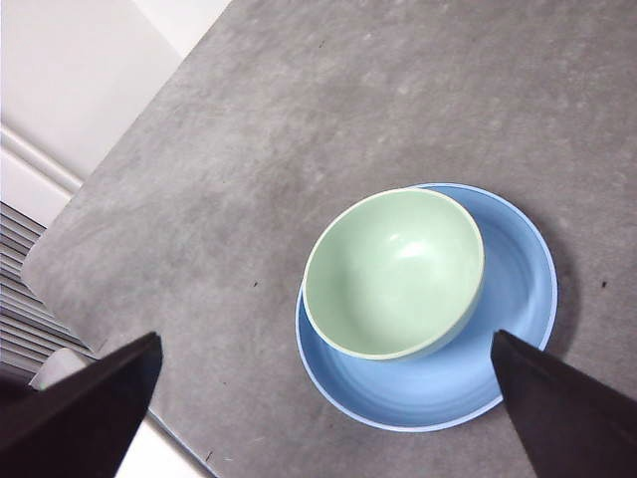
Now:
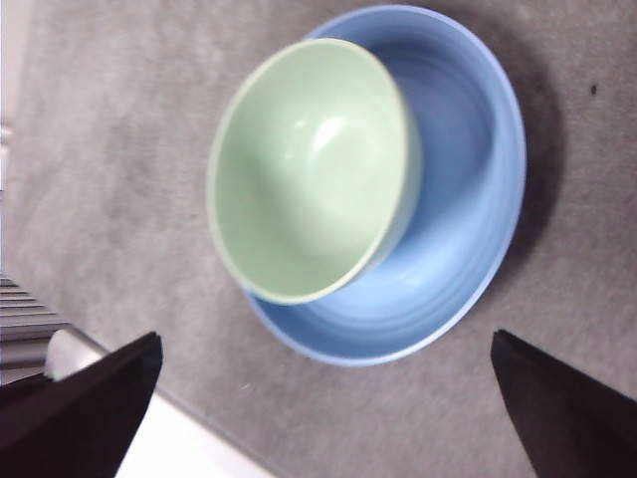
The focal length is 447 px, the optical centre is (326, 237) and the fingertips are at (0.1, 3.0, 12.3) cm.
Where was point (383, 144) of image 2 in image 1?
[451, 273]
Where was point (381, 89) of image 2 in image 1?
[465, 235]
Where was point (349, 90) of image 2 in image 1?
[438, 229]
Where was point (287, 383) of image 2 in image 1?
[302, 444]
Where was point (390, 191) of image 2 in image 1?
[457, 304]
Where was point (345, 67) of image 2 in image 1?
[442, 213]
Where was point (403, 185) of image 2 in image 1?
[470, 302]
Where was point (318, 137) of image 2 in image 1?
[401, 252]
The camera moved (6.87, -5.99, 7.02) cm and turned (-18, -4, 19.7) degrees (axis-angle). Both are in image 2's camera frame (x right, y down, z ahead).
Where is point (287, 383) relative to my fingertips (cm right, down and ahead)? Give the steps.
Match in image 1: (302, 444)
Lens distortion: small
Without the rotation = (302, 444) rotated by (18, 4, -19.7) degrees = (376, 285)
Shift in y = 285 - 383 = -98 px
Pixels from centre = 285 - 237 = 48 px
Depth = (focal length * move down - pixels from centre * move ahead) / shift = (447 * (-5.99) - 48 * 7.02) / (-98) = (-2677.53 - 336.96) / (-98) = -3014.49 / (-98) = 30.8 cm
Right of the camera = (x - centre x) * depth / focal length = (287 - 326) * 30.8 / 447 = -2.7 cm
Down from the camera = (y - centre y) * depth / focal length = (383 - 237) * 30.8 / 447 = 10.1 cm
Offset = (right, down, depth) - fingertips = (-2.7, 10.1, 30.8) - (0.1, 3.0, 12.3) = (-2.8, 7.1, 18.5) cm
Between the fingers? no
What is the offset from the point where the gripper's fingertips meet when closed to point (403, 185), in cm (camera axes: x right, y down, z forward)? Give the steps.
Match in image 1: (470, 302)
Lens distortion: small
Without the rotation = (470, 302) rotated by (18, 4, -19.7) degrees = (498, 102)
Shift in x = 498 - 403 = 95 px
Pixels from centre = 498 - 326 = 172 px
Depth = (focal length * move right - pixels from centre * move ahead) / shift = (447 * 6.87 - 172 * 7.02) / 95 = (3070.89 - 1207.44) / 95 = 1863.45 / 95 = 19.6 cm
Right of the camera = (x - centre x) * depth / focal length = (403 - 326) * 19.6 / 447 = 3.4 cm
Down from the camera = (y - centre y) * depth / focal length = (185 - 237) * 19.6 / 447 = -2.3 cm
Offset = (right, down, depth) - fingertips = (3.4, -2.3, 19.6) - (0.1, 3.0, 12.3) = (3.3, -5.3, 7.3) cm
Between the fingers? no
